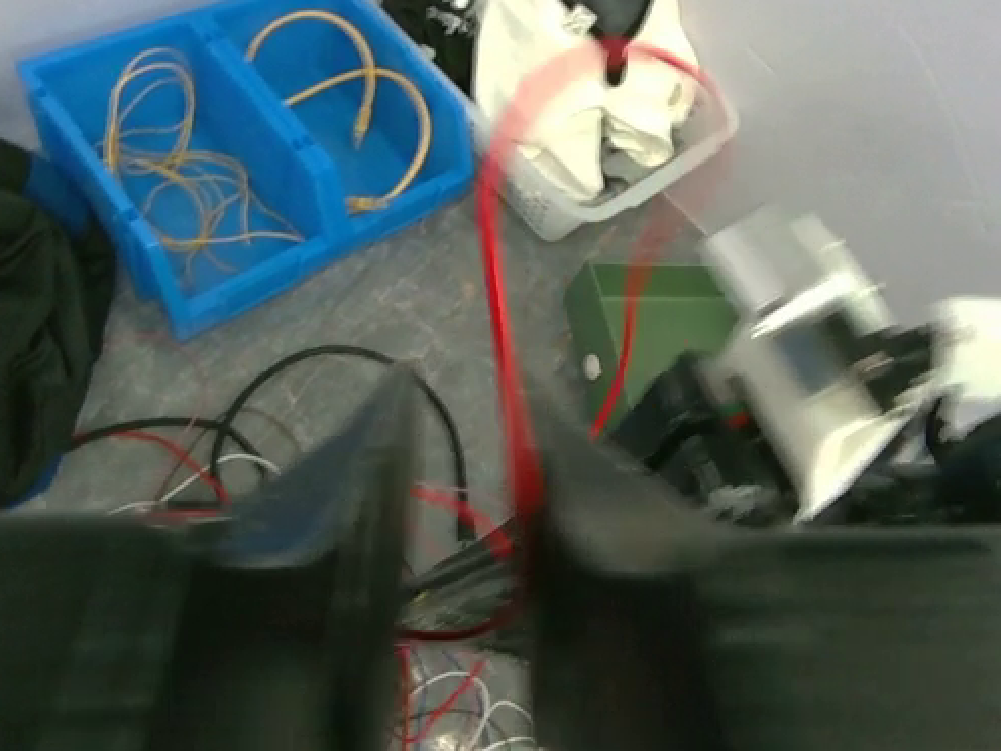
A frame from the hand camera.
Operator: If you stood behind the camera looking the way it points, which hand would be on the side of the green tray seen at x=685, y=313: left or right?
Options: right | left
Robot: right
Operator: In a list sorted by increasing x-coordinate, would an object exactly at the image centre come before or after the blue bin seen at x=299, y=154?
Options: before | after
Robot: after
